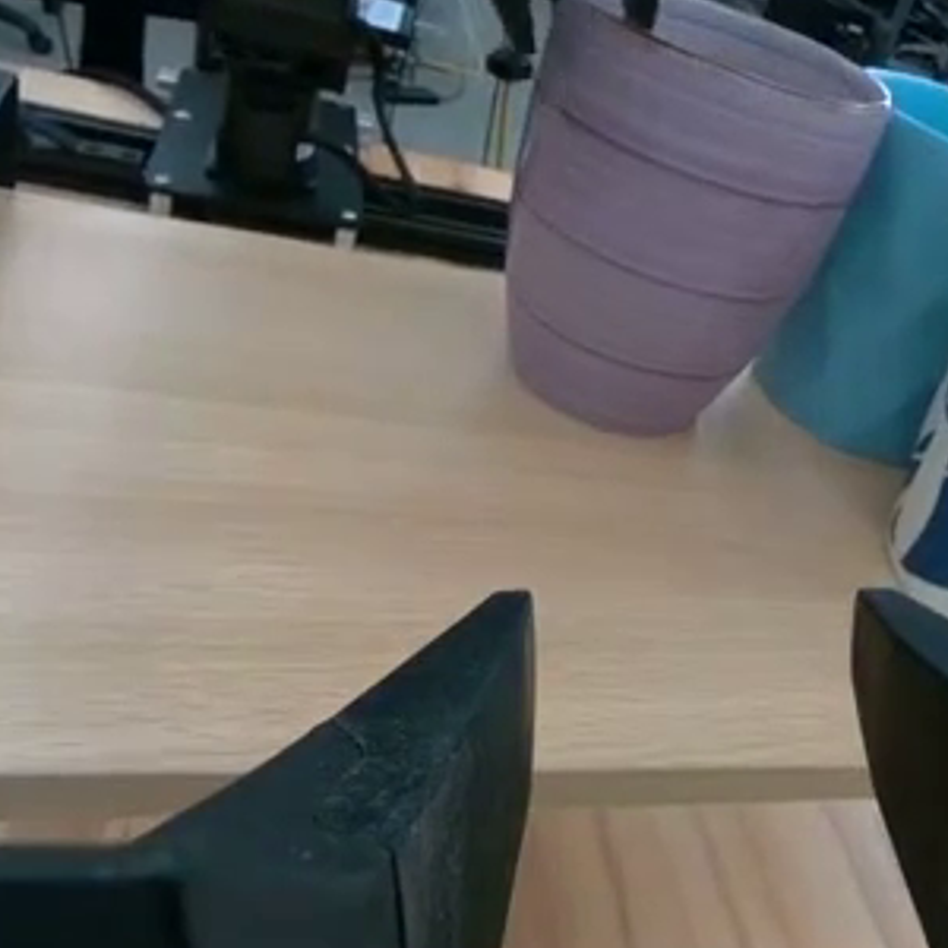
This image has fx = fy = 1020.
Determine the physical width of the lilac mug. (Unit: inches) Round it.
3 inches

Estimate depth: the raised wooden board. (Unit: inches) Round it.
8 inches

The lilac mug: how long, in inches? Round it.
5 inches

